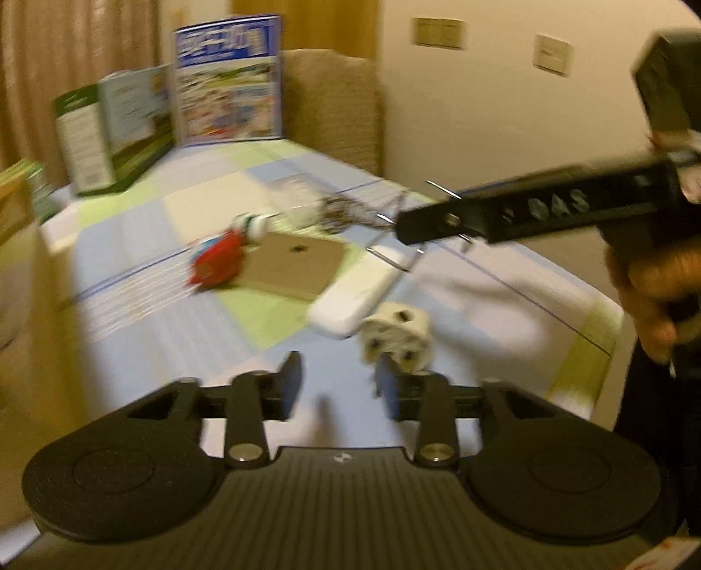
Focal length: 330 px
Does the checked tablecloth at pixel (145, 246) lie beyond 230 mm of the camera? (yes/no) yes
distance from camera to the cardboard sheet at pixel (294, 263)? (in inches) 12.1 in
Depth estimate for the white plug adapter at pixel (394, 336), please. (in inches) 7.3 in
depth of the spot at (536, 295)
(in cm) 28.7 cm
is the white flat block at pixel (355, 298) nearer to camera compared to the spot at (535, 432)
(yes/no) no
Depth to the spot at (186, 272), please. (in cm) 30.4 cm
